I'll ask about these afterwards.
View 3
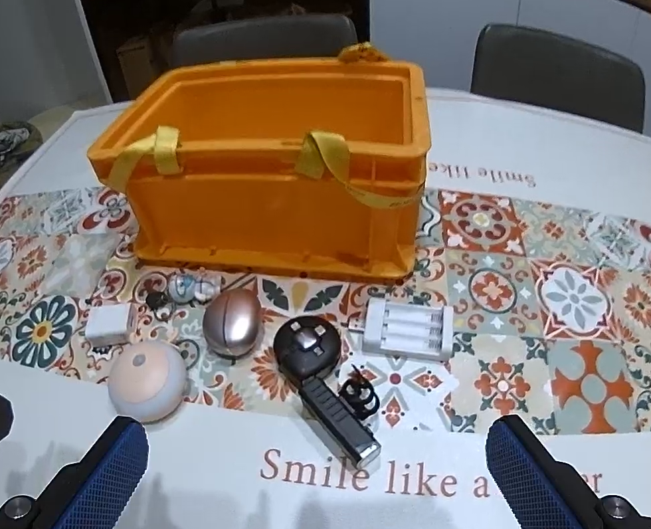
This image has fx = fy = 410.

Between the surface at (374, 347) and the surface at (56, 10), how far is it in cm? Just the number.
181.3
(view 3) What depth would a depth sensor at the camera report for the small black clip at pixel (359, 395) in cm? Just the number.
29.5
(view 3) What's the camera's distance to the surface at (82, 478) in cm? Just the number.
7.2
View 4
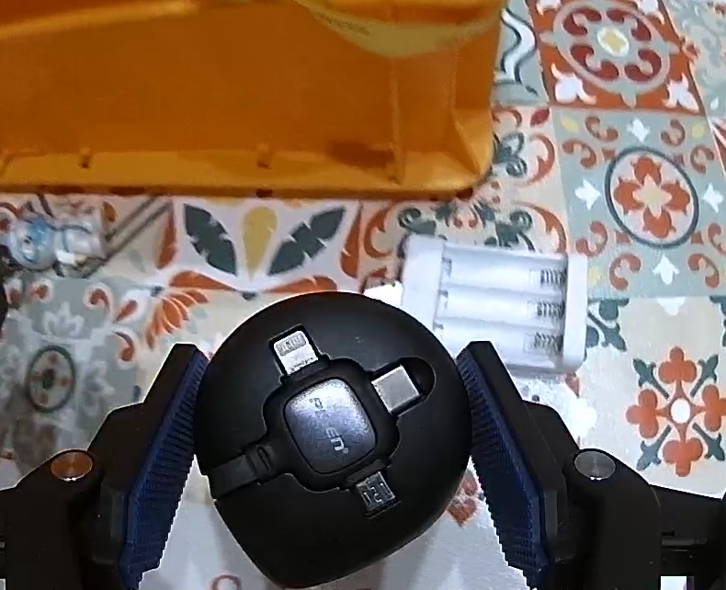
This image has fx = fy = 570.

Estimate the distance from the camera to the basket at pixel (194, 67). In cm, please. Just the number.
18.5
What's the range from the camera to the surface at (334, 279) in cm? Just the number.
24.1
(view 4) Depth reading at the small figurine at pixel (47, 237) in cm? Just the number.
23.5
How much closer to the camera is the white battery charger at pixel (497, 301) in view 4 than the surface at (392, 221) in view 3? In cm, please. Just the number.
11.8
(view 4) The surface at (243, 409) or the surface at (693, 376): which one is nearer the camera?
surface at (243, 409)
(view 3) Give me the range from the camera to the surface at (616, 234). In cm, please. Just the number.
42.5
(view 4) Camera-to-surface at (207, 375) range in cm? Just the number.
10.5
